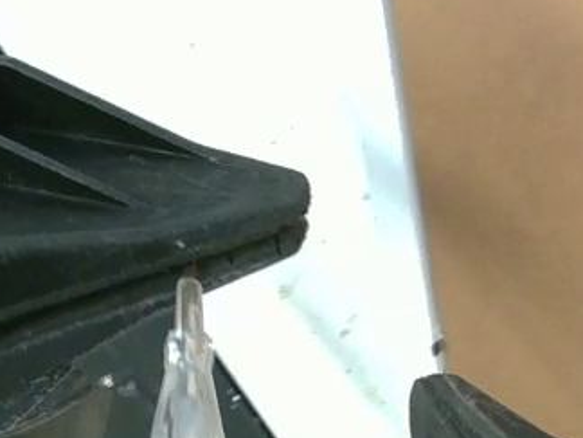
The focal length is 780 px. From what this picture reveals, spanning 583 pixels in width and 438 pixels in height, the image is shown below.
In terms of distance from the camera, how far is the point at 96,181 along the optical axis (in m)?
0.17

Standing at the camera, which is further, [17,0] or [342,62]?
[17,0]

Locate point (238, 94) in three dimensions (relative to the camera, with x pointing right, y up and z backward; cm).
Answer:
(-2.4, 5.6, -36.2)

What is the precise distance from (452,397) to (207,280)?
66 mm

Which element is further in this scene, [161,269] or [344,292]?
[344,292]

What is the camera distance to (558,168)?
257mm

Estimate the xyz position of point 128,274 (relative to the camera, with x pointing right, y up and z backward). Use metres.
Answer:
(-0.033, -0.011, -0.157)

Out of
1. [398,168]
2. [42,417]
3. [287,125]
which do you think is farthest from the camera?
[287,125]

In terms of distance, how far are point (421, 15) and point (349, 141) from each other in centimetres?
6.7

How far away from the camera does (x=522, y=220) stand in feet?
0.88

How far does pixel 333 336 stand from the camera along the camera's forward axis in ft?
1.15

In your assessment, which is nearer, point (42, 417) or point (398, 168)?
point (42, 417)

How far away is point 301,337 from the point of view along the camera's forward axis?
361 millimetres

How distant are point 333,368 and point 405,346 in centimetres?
4.1

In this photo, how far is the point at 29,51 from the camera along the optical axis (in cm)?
45.2

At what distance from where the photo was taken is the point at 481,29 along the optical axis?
0.872 ft

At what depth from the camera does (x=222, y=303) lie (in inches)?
15.36

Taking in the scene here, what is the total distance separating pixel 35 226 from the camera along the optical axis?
15.8 centimetres

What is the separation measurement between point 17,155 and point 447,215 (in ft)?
0.55

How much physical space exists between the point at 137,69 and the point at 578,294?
0.24 m

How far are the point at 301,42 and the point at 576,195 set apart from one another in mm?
137

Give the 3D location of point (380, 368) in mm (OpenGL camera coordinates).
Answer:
(39, -65, -337)

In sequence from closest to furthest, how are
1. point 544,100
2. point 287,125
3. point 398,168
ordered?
point 544,100 → point 398,168 → point 287,125
